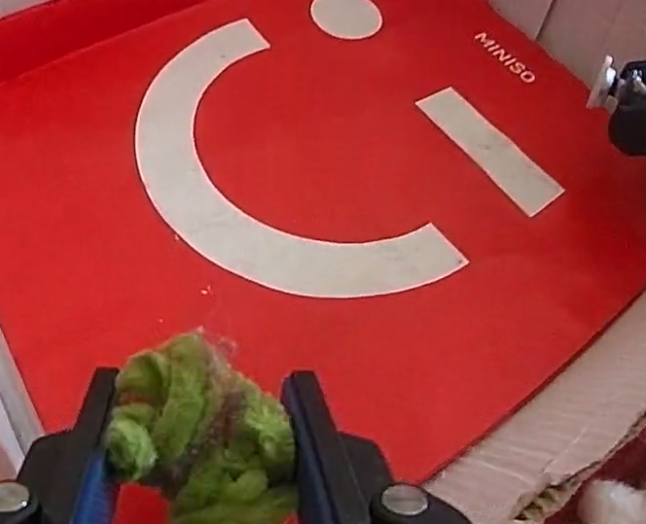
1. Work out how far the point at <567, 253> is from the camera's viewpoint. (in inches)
8.0 inches
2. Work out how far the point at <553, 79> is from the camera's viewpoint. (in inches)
10.0 inches
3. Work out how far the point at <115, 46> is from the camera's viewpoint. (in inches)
8.6 inches
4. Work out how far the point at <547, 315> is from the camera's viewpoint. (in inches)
7.4 inches
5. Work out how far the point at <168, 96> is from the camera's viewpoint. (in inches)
8.3 inches
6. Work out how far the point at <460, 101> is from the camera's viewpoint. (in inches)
9.3 inches
